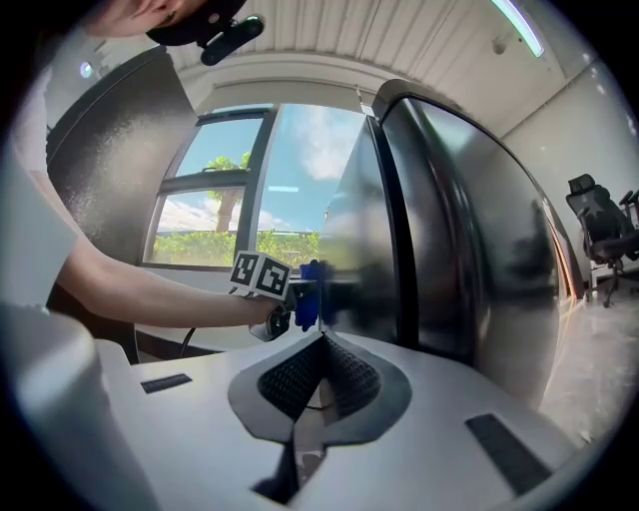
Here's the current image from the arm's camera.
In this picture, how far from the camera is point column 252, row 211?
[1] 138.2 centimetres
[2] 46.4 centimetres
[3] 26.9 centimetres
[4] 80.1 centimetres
4
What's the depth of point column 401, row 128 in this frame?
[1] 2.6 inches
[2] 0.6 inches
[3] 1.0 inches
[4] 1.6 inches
1
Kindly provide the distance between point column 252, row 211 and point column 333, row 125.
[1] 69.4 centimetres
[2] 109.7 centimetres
2
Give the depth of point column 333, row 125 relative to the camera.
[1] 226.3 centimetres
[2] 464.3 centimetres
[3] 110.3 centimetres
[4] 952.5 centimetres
3
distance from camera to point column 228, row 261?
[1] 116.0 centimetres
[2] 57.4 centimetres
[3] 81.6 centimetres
3
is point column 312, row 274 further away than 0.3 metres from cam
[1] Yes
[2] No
1
